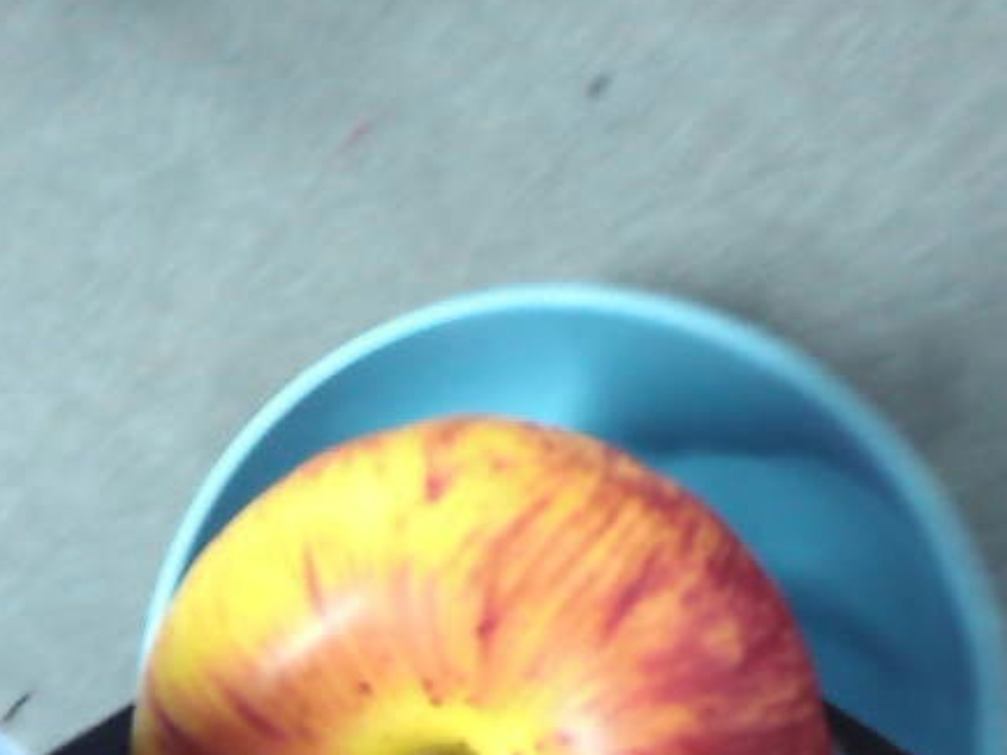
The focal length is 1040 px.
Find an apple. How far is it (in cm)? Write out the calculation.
Pixel: (478, 712)
Edges: (135, 738), (827, 738)
Span in the image = 827 − 135 = 692 px
True span ≈ 6.3 cm
Distance = focal length × true span ÷ span in the image = 1040 × 6.3 ÷ 692 = 9.5 cm
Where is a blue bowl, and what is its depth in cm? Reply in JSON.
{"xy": [684, 387], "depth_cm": 16.4}
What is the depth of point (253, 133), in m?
0.218
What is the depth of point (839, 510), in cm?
16.0
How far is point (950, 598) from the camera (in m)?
0.143
